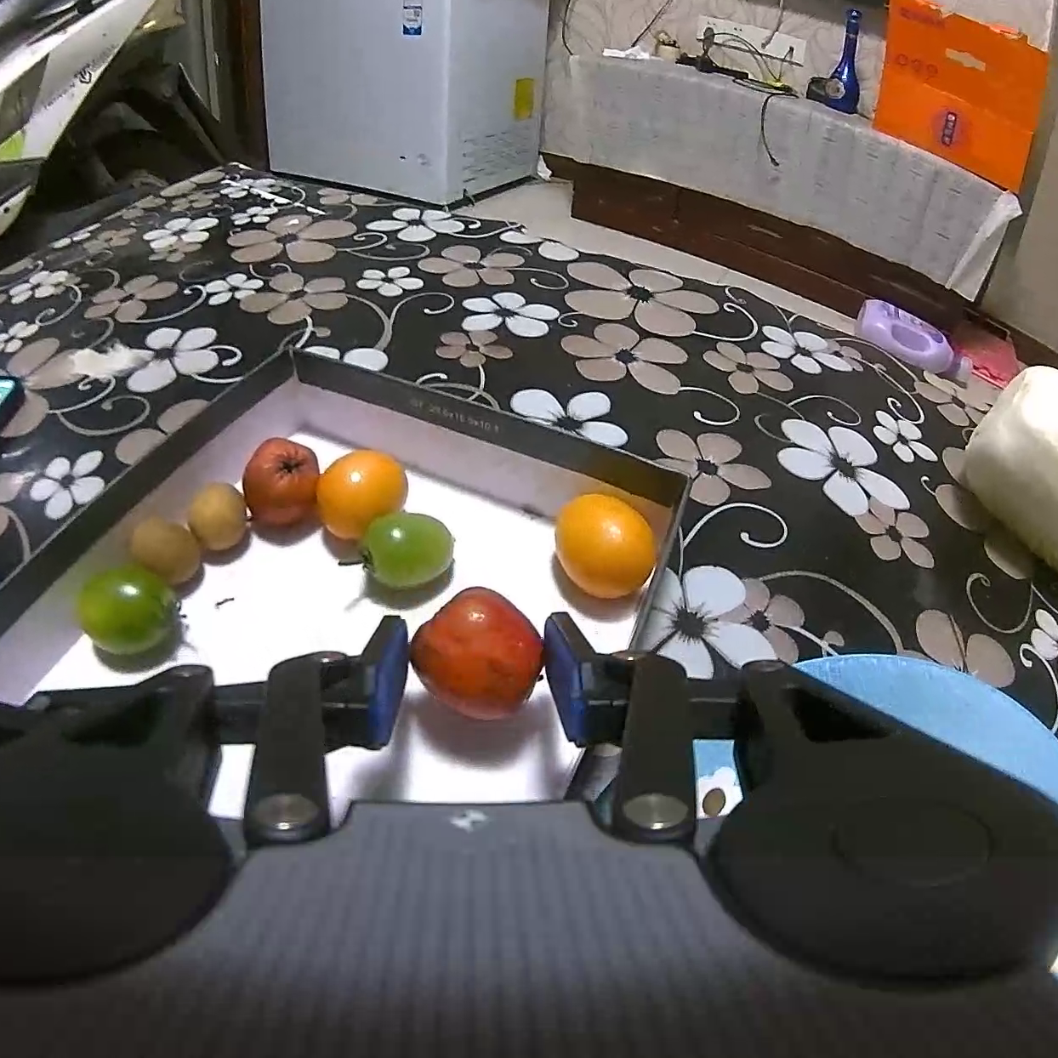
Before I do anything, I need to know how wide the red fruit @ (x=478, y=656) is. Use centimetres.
2.8 centimeters
